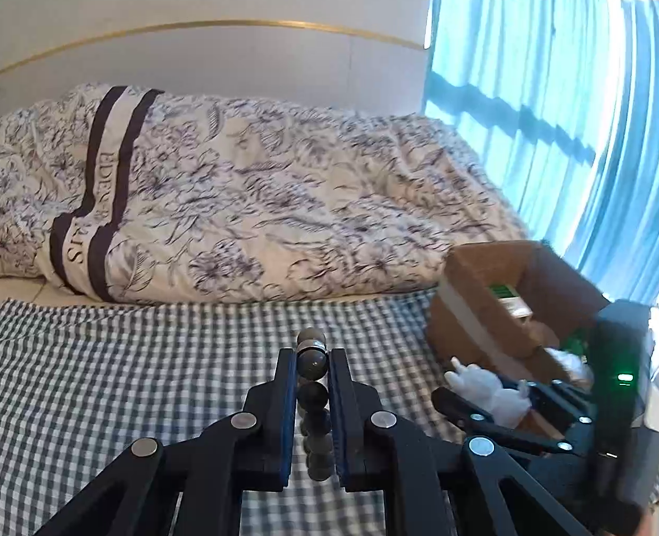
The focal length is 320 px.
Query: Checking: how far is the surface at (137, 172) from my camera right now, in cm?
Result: Close to 60.1 centimeters.
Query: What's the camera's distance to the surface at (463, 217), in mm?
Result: It's about 622 millimeters away.
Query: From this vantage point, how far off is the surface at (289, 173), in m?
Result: It's about 0.679 meters away.
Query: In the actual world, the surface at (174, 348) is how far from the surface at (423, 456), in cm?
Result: 41.8 centimeters or so.
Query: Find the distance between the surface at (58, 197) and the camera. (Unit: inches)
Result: Somewhere near 21.1 inches.
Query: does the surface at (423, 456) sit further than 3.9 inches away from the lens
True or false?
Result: False.
